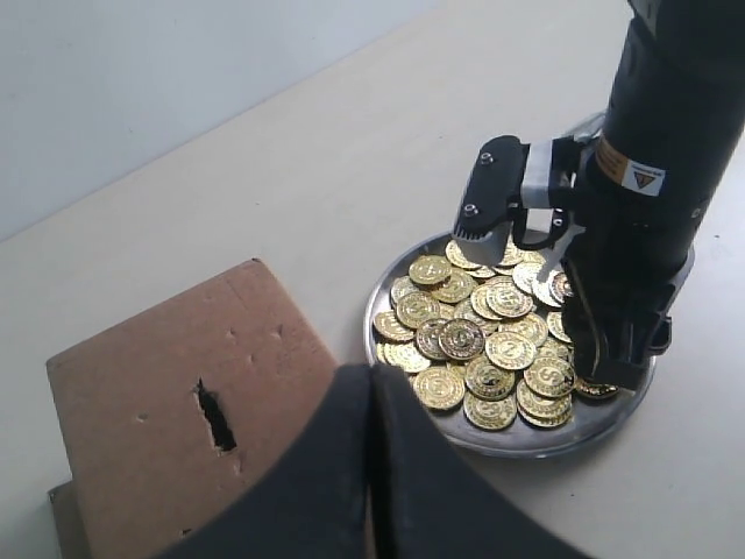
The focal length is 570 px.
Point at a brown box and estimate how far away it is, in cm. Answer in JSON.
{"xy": [154, 476], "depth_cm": 26.6}
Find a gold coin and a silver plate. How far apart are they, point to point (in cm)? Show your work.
Gold coin: at (510, 349), depth: about 41.1 cm
Silver plate: at (596, 419), depth: about 37.0 cm
Difference across the image: about 5.8 cm
Depth difference = 41.1 - 37.0 = 4.1 cm
Straight-line distance = sqrt(difference across the image^2 + depth difference^2) = sqrt(5.8^2 + 4.1^2) = 7.1 cm
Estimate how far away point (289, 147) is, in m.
0.64
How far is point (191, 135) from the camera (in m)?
0.67
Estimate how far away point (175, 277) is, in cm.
51.1
